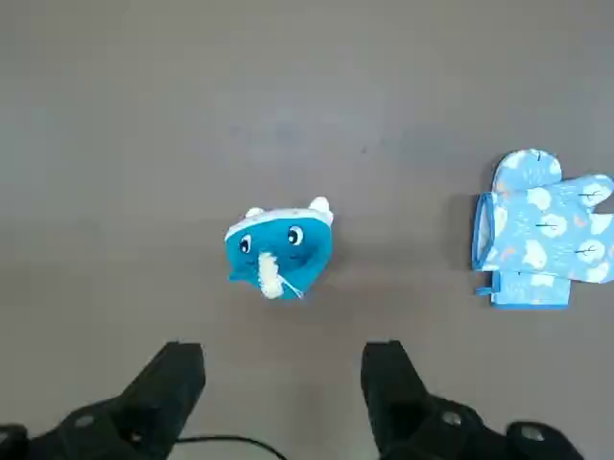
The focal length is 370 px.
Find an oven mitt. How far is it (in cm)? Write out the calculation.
Position in the image: (542, 230)
Edge pixels: (542, 150), (542, 308)
Span in the image = 308 - 150 = 158 px
Physical span ~ 25.9 cm
Distance from the camera = focal length * physical span / span in the image = 370 * 25.9 / 158 = 60.7 cm
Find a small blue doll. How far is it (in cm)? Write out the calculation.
Position in the image: (279, 251)
Edge pixels: (226, 261), (332, 243)
Span in the image = sqrt((332 - 226)**2 + (261 - 243)**2) = 108 px
Physical span ~ 13.5 cm
Distance from the camera = focal length * physical span / span in the image = 370 * 13.5 / 108 = 46.2 cm
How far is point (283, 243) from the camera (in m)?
0.435
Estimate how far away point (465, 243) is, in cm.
61.8
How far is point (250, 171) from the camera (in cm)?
60.0
